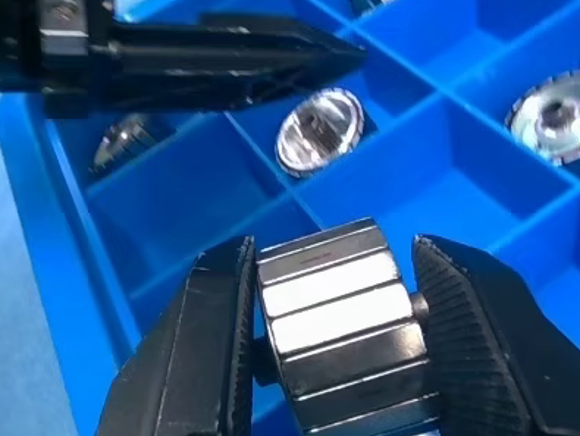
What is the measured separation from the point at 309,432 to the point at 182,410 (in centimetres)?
3.1

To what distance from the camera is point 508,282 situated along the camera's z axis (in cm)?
8.0

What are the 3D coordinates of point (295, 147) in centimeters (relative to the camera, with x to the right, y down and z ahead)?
(0.2, -2.4, 20.1)

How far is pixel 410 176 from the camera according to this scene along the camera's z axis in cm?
19.0

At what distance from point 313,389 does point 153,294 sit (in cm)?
8.2

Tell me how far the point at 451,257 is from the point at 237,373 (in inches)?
1.49

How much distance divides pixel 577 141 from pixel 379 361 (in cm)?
11.7

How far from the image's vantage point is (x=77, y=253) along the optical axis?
0.158 m

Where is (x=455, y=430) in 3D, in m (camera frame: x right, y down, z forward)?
(0.023, 0.030, 0.082)

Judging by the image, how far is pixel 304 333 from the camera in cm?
9.0

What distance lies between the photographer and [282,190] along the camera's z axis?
18.5 centimetres

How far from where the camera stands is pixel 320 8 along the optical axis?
0.219m

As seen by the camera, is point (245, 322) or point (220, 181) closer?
point (245, 322)

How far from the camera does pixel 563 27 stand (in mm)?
184

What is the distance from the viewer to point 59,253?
161 mm

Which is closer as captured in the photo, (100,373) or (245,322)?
(245,322)

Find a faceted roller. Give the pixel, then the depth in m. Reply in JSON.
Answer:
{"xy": [341, 329], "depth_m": 0.090}

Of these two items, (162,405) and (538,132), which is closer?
(162,405)
